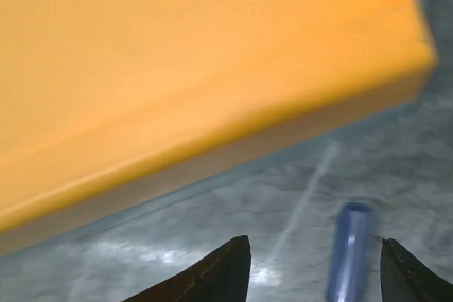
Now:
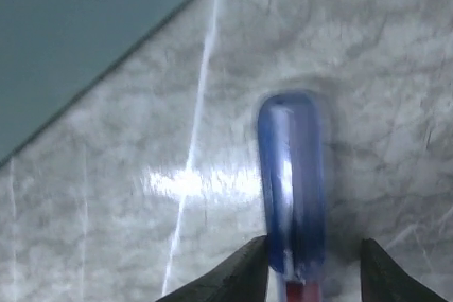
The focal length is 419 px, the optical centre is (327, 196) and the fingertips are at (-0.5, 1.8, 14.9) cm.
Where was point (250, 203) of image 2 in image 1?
[318, 262]
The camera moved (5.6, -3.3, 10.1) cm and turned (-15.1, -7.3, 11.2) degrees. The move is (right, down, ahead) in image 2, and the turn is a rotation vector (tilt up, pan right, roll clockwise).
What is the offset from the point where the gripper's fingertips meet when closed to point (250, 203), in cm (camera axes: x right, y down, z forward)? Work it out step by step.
In image 1: (318, 262)
Lens distortion: small
With the camera's turn undone = (318, 262) rotated by (15.1, 7.3, -11.2) degrees = (374, 147)
Disparity in x = 374 - 250 = 124 px
Pixels from centre = 374 - 327 = 47 px
Depth = (focal length * move right - pixels from centre * move ahead) / disparity = (419 * 5.6 - 47 * 10.1) / 124 = (2346.4 - 474.7) / 124 = 1871.7 / 124 = 15.1 cm
Right of the camera = (x - centre x) * depth / focal length = (250 - 327) * 15.1 / 419 = -2.8 cm
Down from the camera = (y - centre y) * depth / focal length = (203 - 196) * 15.1 / 419 = 0.3 cm
Offset = (right, down, depth) - fingertips = (-2.8, 0.3, 15.1) - (-0.5, 1.8, 14.9) = (-2.3, -1.5, 0.2) cm
Would closing now pinch that exact spot? maybe
